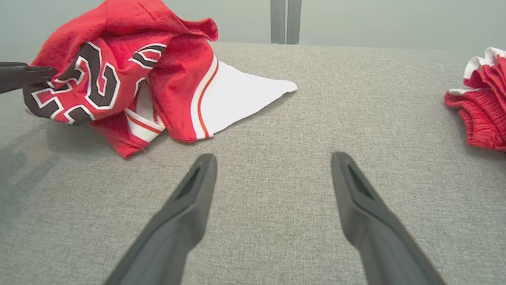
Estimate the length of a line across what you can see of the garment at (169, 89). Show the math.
Real span ≈ 18.2 cm
Edges: (52, 33), (236, 121)
Span in pixels = √((236 - 52)² + (121 - 33)²) = 204 px
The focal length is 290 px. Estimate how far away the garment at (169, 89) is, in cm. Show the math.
Distance = focal length × real span / span in pixels = 290 × 18.2 / 204 = 25.9 cm
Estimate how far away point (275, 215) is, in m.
0.220
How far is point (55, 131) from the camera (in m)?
0.294
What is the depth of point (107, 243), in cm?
20.9
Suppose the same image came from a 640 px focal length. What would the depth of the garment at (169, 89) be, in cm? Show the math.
Distance = focal length × real span / span in pixels = 640 × 18.2 / 204 = 57.1 cm
